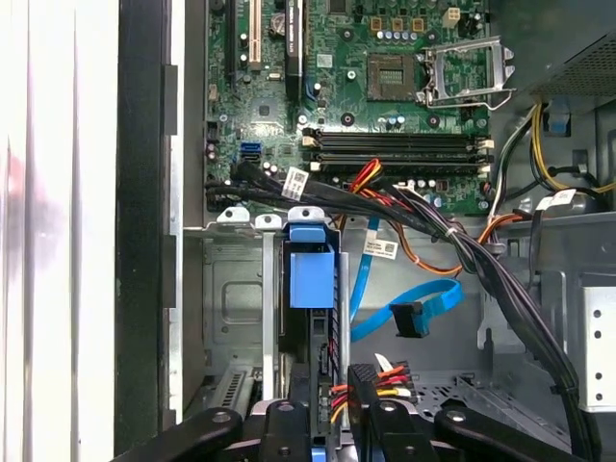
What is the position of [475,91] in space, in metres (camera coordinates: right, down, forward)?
(0.140, -0.118, 0.312)

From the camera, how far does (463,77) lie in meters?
0.330

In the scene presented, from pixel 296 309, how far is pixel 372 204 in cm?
10.2

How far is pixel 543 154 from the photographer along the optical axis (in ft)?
1.128

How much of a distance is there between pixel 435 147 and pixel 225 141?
17.7 cm

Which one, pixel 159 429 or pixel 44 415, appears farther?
pixel 44 415

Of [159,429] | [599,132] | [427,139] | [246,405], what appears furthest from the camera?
[599,132]

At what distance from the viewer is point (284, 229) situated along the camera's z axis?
18.3cm

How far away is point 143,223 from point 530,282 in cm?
23.8

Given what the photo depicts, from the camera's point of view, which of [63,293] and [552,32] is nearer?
[552,32]

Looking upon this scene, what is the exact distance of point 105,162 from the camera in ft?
1.101

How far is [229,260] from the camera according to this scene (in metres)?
0.330

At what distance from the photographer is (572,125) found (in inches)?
13.64

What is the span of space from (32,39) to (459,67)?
0.376 meters

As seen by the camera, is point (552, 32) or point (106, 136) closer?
point (552, 32)

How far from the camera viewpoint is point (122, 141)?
0.530 feet

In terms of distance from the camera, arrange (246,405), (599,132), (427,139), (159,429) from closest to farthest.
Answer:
(159,429) → (246,405) → (427,139) → (599,132)

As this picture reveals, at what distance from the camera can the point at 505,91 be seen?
0.308m

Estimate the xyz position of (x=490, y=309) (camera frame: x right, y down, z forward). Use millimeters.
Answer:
(138, 55, 284)

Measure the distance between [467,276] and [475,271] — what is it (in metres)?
0.081

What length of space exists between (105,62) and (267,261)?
27.8 cm

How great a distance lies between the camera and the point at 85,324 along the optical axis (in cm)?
33.0

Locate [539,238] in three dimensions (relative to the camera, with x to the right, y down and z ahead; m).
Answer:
(0.158, 0.002, 0.256)
